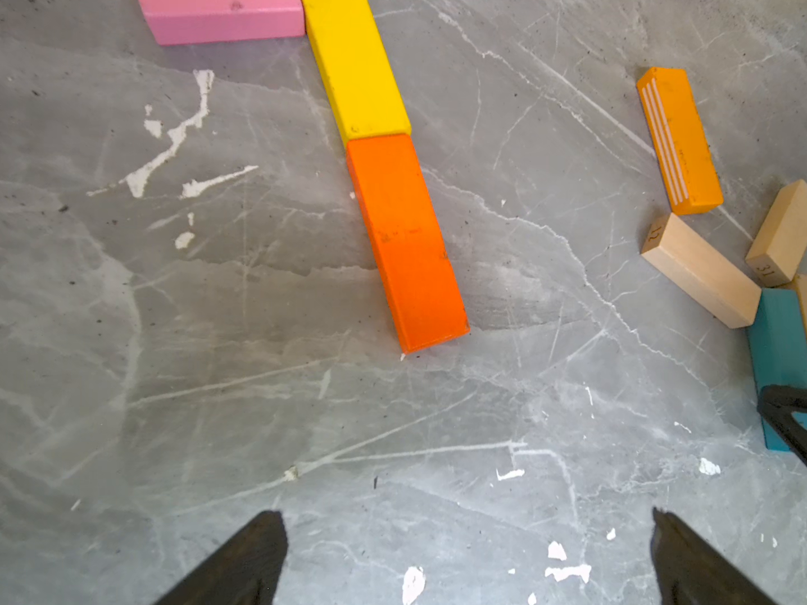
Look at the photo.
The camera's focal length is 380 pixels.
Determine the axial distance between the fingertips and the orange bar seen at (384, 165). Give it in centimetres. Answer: approx. 11.4 cm
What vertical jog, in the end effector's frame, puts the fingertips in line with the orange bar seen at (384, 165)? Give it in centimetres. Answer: 7.0 cm up
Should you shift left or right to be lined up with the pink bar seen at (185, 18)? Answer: left
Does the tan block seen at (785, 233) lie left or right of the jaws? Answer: right
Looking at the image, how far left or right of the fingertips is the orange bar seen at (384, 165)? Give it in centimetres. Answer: 3.3 cm left
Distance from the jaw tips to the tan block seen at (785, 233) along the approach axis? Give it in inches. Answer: approx. 7.0 in
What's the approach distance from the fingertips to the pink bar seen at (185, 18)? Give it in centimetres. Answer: approx. 12.4 cm
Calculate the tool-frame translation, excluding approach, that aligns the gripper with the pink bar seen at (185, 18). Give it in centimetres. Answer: 11.1 cm left and 12.1 cm up
